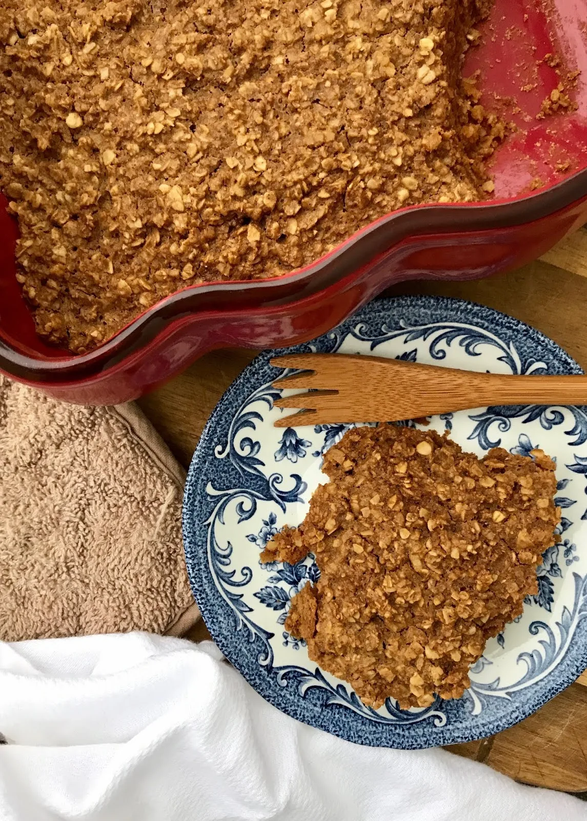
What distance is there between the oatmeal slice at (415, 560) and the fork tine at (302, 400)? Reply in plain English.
distance from the oatmeal slice at (415, 560) to the fork tine at (302, 400) is roughly 7.9 cm
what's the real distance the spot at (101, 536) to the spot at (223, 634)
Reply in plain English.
distance from the spot at (101, 536) to the spot at (223, 634) is roughly 7.2 cm
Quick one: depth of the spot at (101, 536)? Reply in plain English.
The range from the camera to the spot at (101, 536) is 48.9 cm.
